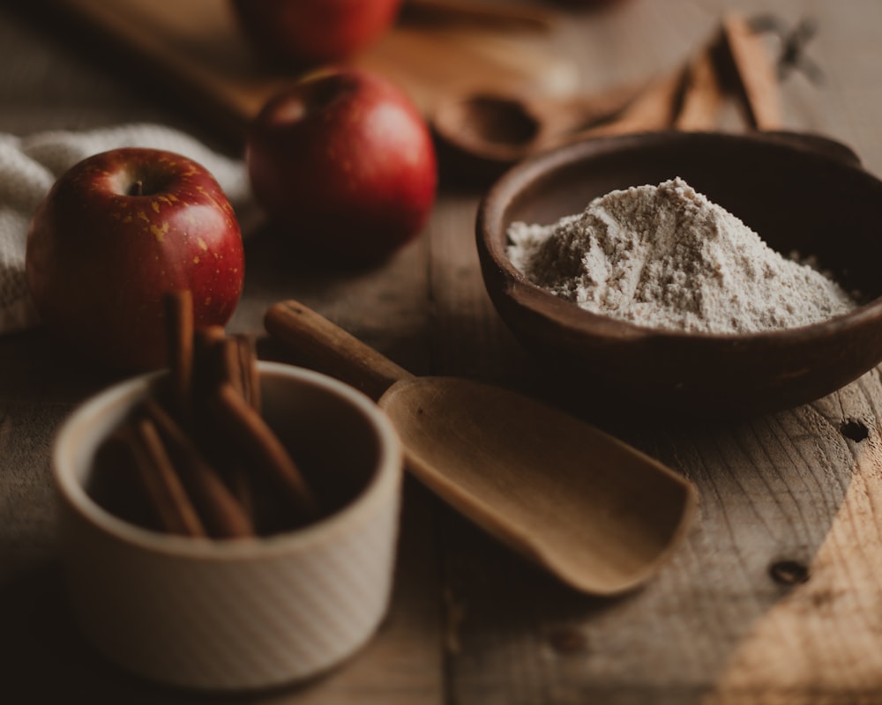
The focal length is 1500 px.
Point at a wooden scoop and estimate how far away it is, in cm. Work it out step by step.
Pixel: (515, 463)
Endpoints: (265, 318), (667, 554)
Span in pixels = √((667 - 265)² + (554 - 318)²) = 466 px
True span ≈ 15.0 cm
Distance from the camera = focal length × true span / span in pixels = 1500 × 15.0 / 466 = 48.3 cm
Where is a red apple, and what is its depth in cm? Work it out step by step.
Pixel: (131, 254)
Endpoints: (43, 322), (218, 185)
Span in pixels = √((218 - 43)² + (322 - 185)²) = 222 px
True span ≈ 7.9 cm
Distance from the camera = focal length × true span / span in pixels = 1500 × 7.9 / 222 = 53.4 cm
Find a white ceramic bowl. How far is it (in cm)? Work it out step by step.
Pixel: (238, 579)
Endpoints: (71, 603), (397, 502)
Span in pixels = √((397 - 71)² + (603 - 502)²) = 341 px
True span ≈ 9.2 cm
Distance from the camera = focal length × true span / span in pixels = 1500 × 9.2 / 341 = 40.5 cm
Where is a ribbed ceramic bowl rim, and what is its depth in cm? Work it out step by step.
Pixel: (229, 545)
Endpoints: (55, 477), (399, 474)
Span in pixels = √((399 - 55)² + (477 - 474)²) = 344 px
True span ≈ 9.2 cm
Distance from the camera = focal length × true span / span in pixels = 1500 × 9.2 / 344 = 40.1 cm
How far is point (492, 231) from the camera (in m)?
0.526
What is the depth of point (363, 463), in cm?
43.8
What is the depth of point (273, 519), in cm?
42.8
